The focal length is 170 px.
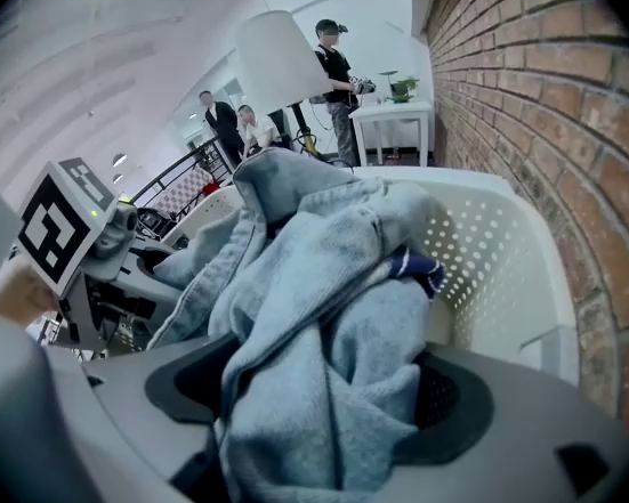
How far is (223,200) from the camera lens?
0.792 ft

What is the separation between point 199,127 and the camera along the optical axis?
3.028 m

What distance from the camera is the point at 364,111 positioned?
113.3 centimetres

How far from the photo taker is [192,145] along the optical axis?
350.3 cm

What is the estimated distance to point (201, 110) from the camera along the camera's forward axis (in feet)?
8.776

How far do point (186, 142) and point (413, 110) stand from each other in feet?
16.604

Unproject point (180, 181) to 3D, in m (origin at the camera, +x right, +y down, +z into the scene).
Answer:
(-2.004, -1.063, 2.114)

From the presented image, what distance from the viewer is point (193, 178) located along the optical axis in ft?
7.499

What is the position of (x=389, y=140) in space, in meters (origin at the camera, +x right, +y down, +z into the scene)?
(0.994, -1.464, 1.960)

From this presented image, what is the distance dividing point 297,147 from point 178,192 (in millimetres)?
1964

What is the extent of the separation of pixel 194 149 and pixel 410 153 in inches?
150.92

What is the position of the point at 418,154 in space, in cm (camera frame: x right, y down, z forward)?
(136.3, -127.9, 190.9)

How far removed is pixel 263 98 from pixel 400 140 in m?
2.382

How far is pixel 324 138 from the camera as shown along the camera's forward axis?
2290mm

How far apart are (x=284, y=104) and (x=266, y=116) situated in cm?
246.9

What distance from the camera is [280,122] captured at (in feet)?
7.231

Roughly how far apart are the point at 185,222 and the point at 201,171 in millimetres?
3028

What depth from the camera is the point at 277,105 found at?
9.03 inches
